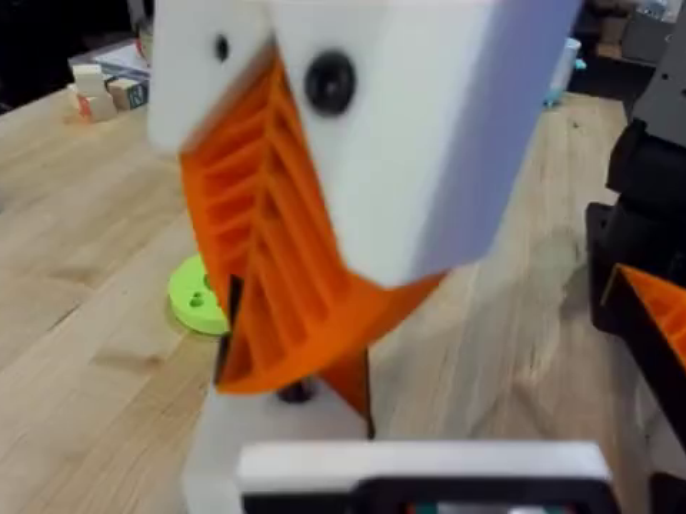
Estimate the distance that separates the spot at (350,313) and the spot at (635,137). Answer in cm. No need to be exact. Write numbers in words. thirty-seven centimetres
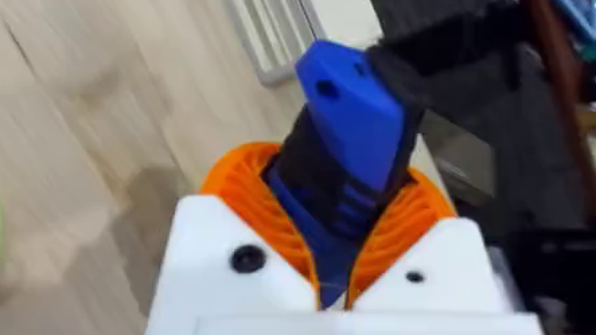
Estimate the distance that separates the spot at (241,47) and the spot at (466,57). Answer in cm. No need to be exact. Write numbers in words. one hundred sixteen centimetres
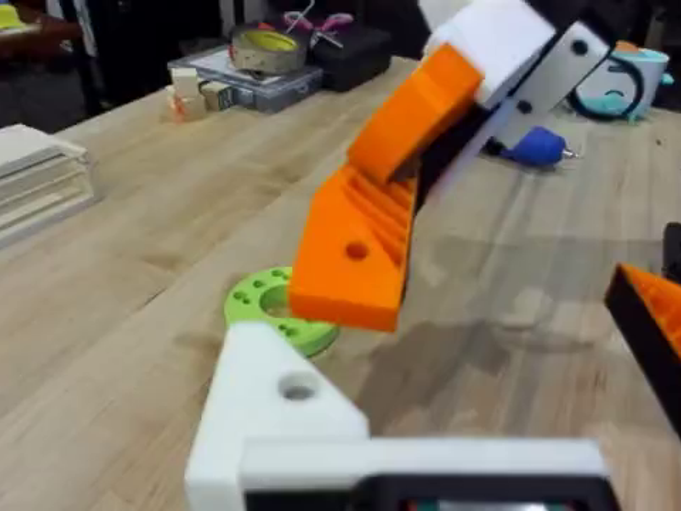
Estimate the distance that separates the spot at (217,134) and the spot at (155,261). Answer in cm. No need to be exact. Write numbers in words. twenty-seven centimetres
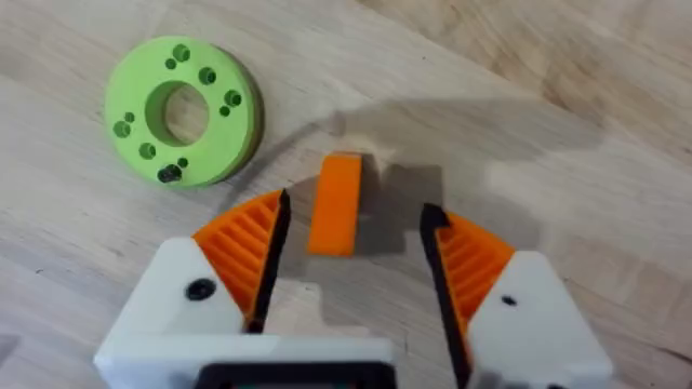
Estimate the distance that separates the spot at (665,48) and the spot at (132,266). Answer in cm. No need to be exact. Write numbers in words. thirty-six centimetres
